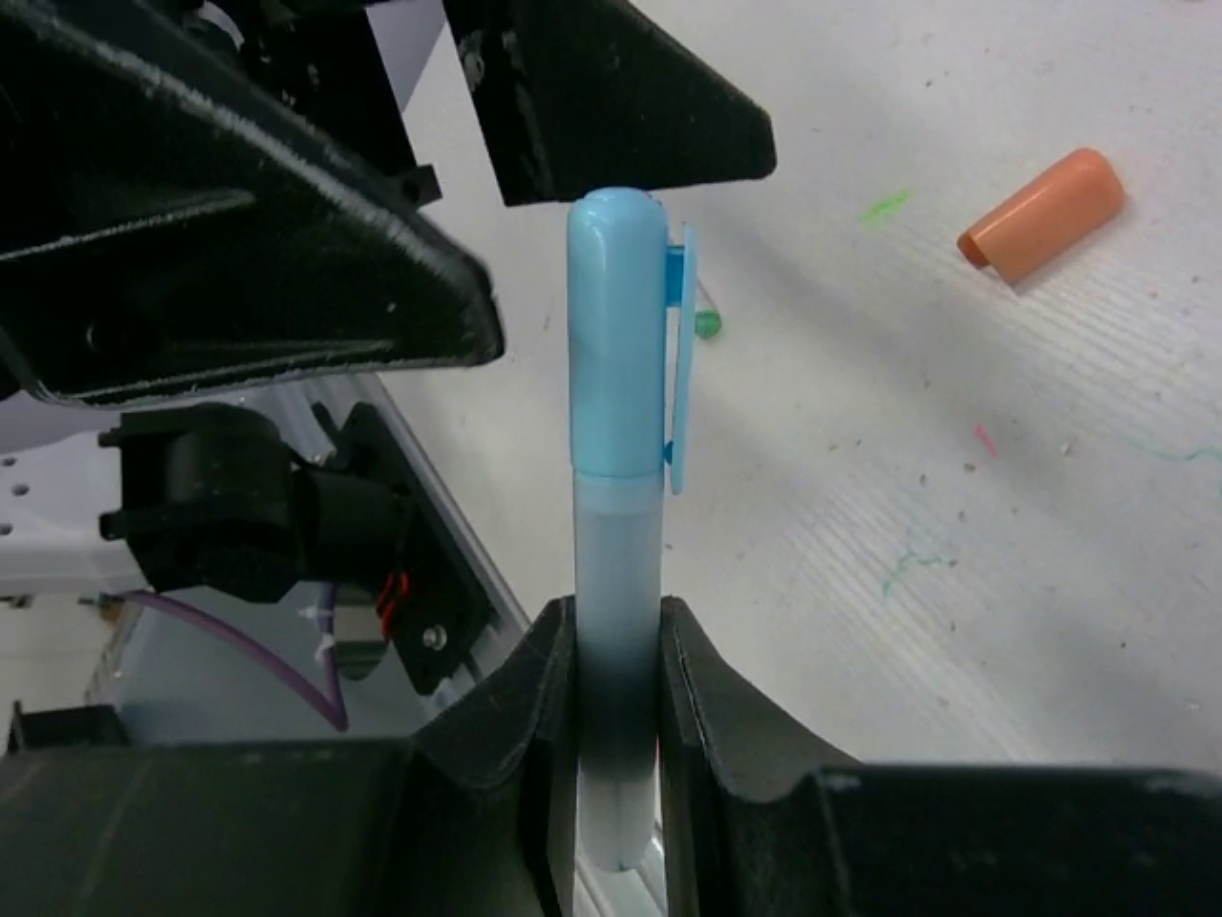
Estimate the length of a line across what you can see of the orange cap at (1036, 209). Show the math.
True span ≈ 2.3 cm
Endpoints: (1021, 187), (1064, 248)
Apparent span = sqrt((1064 - 1021)^2 + (248 - 187)^2) = 75 px
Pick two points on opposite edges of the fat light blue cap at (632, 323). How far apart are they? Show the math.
True span ≈ 4.0 cm
Endpoints: (632, 190), (632, 476)
Apparent span = 476 - 190 = 286 px
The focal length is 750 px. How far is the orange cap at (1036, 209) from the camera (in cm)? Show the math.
Depth = focal length * true span / apparent span = 750 * 2.3 / 75 = 23.0 cm
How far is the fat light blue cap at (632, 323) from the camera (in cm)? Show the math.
Depth = focal length * true span / apparent span = 750 * 4.0 / 286 = 10.5 cm
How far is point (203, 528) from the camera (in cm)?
33.2
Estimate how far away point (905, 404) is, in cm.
26.4
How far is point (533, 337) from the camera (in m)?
0.408
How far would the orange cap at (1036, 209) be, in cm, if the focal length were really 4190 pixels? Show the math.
Depth = focal length * true span / apparent span = 4190 * 2.3 / 75 = 128.5 cm
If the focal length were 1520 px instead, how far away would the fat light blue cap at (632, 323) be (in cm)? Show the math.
Depth = focal length * true span / apparent span = 1520 * 4.0 / 286 = 21.3 cm
